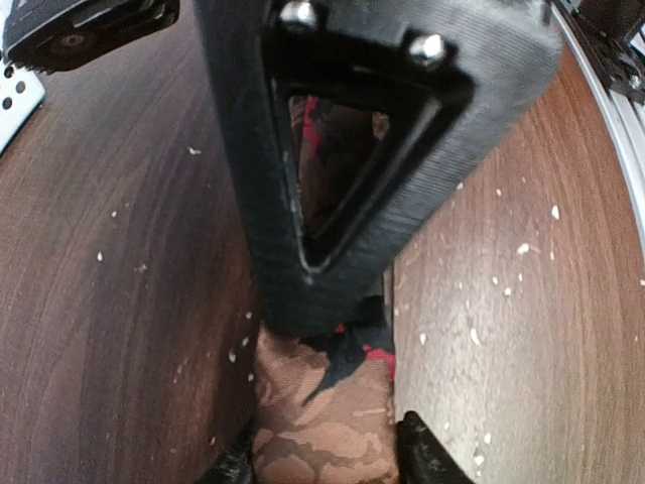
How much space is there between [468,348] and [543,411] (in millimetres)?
45

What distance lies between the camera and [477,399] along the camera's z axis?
111mm

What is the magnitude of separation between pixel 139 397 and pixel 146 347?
0.066 ft

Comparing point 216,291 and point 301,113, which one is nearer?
point 216,291

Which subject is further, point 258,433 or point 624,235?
point 624,235

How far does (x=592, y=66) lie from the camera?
20.1 cm

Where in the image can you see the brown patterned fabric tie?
(323, 429)

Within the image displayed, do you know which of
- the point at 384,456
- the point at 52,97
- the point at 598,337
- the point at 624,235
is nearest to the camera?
the point at 384,456

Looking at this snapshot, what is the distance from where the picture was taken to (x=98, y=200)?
0.140m

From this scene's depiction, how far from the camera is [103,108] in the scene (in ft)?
0.545

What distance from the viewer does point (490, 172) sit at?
150mm

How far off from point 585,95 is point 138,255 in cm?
30.0

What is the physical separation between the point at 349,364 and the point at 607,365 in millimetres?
127

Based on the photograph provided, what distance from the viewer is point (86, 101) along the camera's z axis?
0.170 metres

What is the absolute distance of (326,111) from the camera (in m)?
0.152

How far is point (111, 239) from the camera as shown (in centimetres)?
13.3

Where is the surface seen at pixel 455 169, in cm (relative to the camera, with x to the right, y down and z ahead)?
(2.1, -1.4, 5.5)

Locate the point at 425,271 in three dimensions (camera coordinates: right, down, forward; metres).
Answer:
(0.037, 0.008, 0.130)
